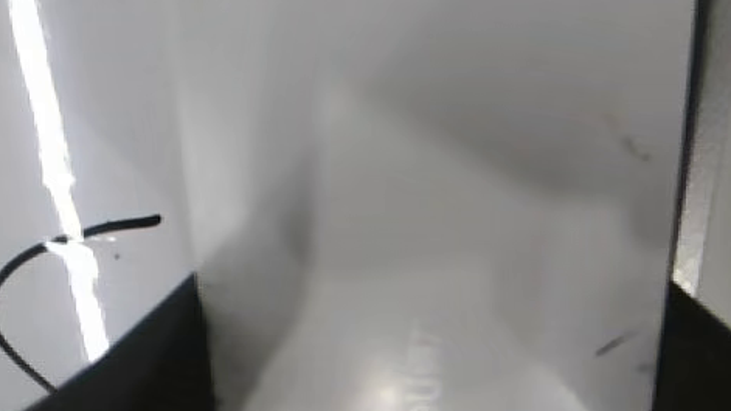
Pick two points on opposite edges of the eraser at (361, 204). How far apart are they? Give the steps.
Actual size ≈ 5.9 cm
Edges: (188, 204), (674, 204)
Size in the image = 674 − 188 = 486 px
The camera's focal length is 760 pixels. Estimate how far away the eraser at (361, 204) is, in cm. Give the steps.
Depth = focal length × actual size / size in the image = 760 × 5.9 / 486 = 9.2 cm
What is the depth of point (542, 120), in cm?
8.8
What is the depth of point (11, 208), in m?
0.148
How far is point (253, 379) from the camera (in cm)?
10.2
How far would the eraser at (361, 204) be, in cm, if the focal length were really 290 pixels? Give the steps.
Depth = focal length × actual size / size in the image = 290 × 5.9 / 486 = 3.5 cm
